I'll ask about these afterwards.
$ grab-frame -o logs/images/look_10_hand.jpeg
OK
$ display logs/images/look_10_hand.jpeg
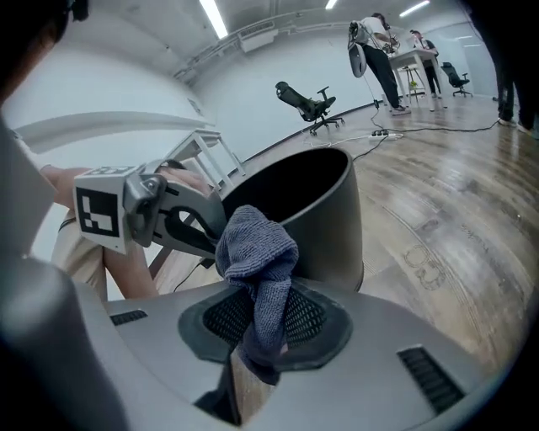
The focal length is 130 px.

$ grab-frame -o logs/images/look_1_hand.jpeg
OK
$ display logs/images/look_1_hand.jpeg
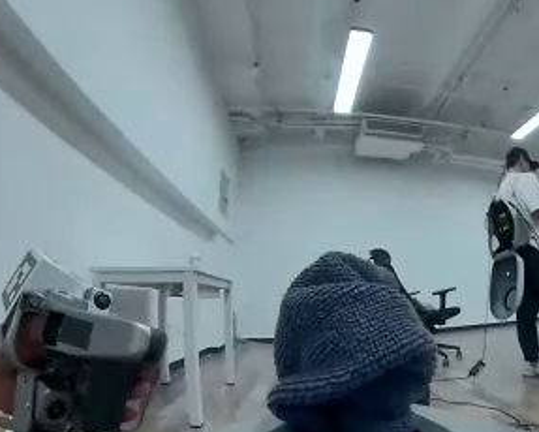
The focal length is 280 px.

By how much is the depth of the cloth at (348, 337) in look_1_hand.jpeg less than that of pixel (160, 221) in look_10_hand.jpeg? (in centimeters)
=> 5.8
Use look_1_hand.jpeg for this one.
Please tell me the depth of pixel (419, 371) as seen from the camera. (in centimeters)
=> 6.7
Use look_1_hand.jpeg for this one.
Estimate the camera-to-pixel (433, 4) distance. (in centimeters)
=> 220.9
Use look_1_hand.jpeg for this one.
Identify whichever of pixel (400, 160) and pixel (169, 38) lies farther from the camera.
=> pixel (400, 160)
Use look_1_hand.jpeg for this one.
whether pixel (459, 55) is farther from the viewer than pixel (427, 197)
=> Nope.
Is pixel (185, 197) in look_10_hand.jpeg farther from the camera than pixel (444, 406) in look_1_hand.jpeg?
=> Nope.
